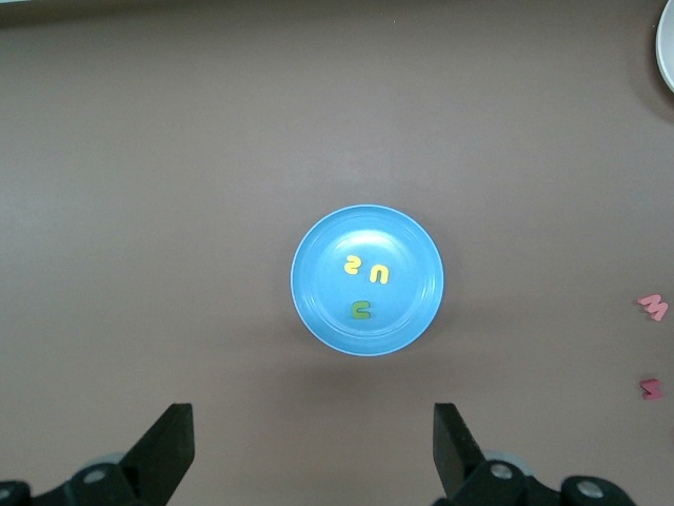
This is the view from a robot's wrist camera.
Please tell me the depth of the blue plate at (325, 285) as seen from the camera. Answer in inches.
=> 22
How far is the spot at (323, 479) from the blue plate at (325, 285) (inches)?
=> 11
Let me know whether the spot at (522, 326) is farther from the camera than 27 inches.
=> No.
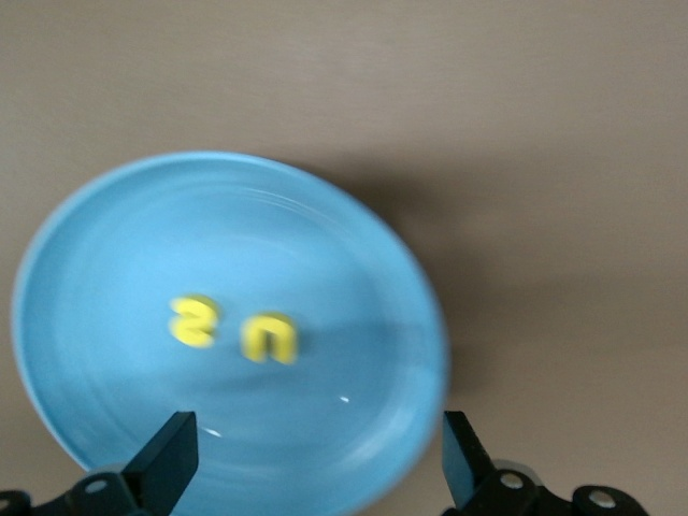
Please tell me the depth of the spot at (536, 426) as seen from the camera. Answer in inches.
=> 9
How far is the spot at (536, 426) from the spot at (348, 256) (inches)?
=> 6
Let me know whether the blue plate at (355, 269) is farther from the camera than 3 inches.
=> Yes.
